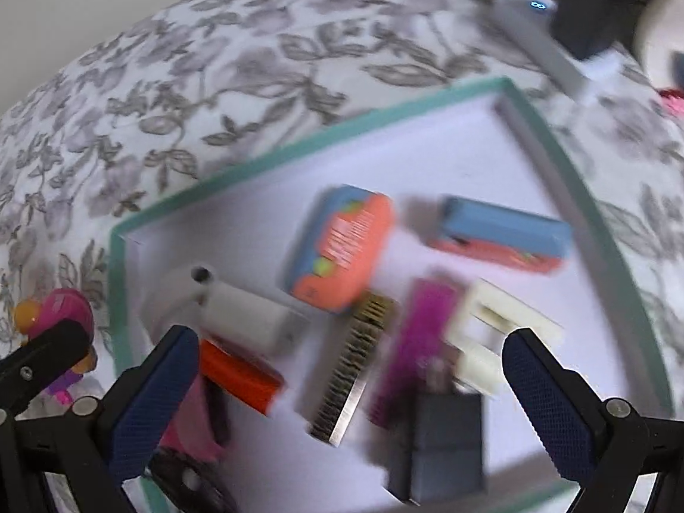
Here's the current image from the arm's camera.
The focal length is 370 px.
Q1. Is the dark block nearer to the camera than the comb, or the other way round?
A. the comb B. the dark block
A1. B

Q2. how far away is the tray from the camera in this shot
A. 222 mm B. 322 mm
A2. A

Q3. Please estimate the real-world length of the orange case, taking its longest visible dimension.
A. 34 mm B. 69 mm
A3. B

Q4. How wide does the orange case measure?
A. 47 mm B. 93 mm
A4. A

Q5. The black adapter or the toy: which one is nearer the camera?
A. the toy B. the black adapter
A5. A

